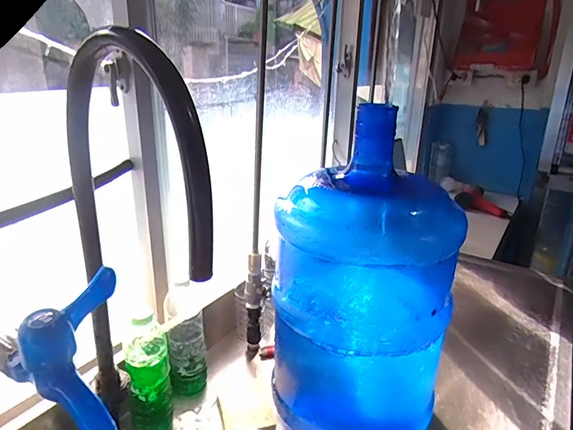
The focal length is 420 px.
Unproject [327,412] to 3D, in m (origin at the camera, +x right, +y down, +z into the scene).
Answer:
(0.058, 0.283, 0.605)

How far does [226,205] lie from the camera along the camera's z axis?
3.023 ft

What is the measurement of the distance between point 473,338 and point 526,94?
4.451ft

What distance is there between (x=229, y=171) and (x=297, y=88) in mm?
308

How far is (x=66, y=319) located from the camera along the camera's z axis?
0.833 feet

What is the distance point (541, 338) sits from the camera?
2.853 ft

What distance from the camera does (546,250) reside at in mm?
2415

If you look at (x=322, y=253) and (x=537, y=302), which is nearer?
(x=322, y=253)

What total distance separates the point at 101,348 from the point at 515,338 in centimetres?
79.7

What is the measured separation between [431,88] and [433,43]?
0.574ft

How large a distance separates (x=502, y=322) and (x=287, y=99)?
70.8 cm

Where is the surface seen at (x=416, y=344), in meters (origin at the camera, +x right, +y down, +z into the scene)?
(0.164, 0.163, 0.532)

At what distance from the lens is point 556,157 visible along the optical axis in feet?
6.876

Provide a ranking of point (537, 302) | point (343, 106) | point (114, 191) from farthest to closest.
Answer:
point (343, 106)
point (537, 302)
point (114, 191)

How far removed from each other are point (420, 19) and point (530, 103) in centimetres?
82.0

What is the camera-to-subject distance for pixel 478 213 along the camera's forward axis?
1627 mm

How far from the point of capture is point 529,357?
82.3 cm

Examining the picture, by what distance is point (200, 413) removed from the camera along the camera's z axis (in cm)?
68.3

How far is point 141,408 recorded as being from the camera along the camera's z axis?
2.007 feet

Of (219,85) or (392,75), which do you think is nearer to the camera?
(219,85)

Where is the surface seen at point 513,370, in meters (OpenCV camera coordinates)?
(0.430, 0.294, 0.801)

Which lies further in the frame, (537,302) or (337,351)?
(537,302)

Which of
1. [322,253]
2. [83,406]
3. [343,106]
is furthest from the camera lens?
[343,106]
